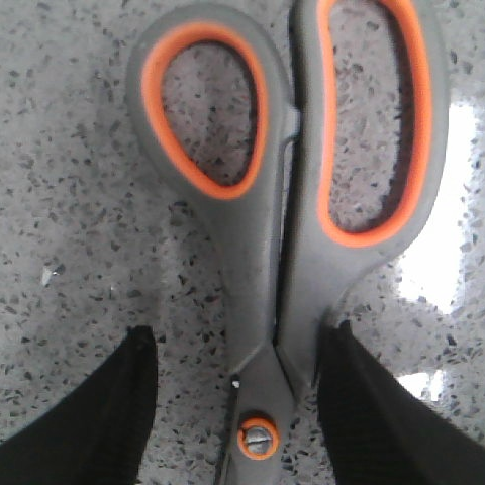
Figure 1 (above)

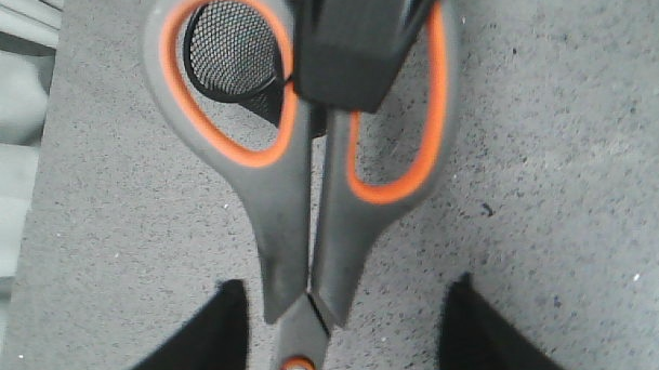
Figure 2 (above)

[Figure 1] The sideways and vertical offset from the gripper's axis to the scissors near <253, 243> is 0 cm right and 2 cm up.
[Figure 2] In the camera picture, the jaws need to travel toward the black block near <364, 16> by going up.
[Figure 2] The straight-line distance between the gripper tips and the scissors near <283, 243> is 3 cm.
